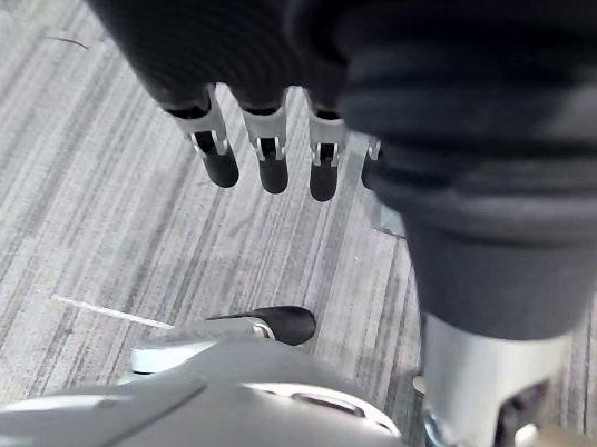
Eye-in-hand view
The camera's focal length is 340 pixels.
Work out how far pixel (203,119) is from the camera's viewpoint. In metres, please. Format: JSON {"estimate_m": 0.130}
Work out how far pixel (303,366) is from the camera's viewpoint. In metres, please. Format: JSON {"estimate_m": 0.154}
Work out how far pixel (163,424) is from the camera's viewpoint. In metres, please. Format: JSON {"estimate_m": 0.081}
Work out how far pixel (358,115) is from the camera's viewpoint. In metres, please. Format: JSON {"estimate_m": 0.055}
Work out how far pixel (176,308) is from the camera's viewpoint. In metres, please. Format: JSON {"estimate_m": 0.574}
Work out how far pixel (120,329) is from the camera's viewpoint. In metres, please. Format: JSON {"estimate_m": 0.560}
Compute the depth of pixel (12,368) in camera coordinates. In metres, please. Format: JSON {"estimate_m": 0.534}
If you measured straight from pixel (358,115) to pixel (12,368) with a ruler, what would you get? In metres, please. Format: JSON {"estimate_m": 0.697}
